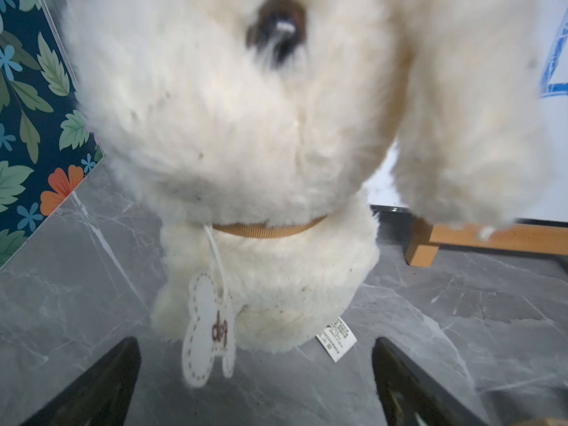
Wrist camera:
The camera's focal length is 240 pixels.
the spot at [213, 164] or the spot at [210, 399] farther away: the spot at [210, 399]
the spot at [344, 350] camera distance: 179mm
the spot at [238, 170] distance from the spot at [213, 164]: 7mm
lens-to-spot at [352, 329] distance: 192mm
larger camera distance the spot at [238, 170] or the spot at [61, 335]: the spot at [61, 335]
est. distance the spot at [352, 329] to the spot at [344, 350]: 18mm
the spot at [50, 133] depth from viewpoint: 291mm
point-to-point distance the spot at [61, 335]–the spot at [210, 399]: 123mm
